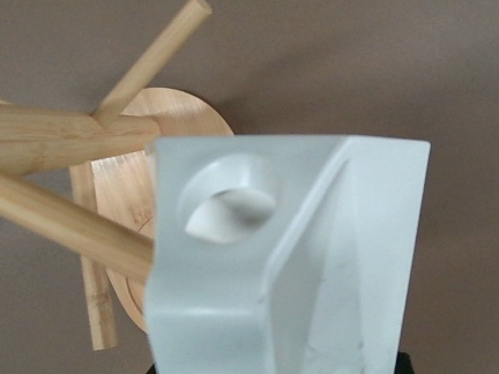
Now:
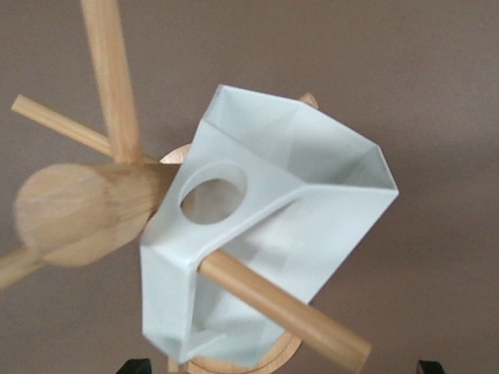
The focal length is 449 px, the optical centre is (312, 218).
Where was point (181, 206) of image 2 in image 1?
moved
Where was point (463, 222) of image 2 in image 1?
[435, 135]
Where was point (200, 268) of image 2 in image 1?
moved
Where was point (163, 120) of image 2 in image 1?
[78, 78]
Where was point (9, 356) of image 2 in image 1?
out of view
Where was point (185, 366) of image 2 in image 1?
hidden
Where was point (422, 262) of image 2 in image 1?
hidden
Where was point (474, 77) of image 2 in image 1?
out of view
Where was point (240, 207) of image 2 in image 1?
moved
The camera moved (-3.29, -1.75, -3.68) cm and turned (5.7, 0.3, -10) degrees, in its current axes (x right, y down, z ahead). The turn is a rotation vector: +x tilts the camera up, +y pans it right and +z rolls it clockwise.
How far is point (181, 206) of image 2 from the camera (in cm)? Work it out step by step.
In image 1: it moved, so can't triangulate
Estimated depth ≈ 14.3 cm
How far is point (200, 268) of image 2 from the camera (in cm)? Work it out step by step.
In image 1: it moved, so can't triangulate
Estimated depth ≈ 13.4 cm
